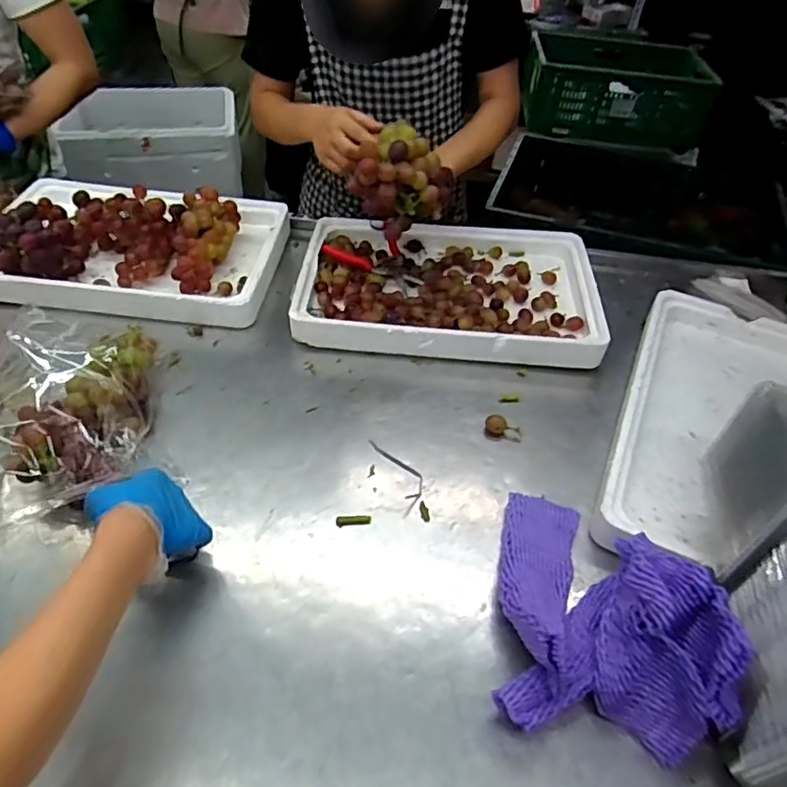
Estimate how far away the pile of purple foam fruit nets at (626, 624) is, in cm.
56.0
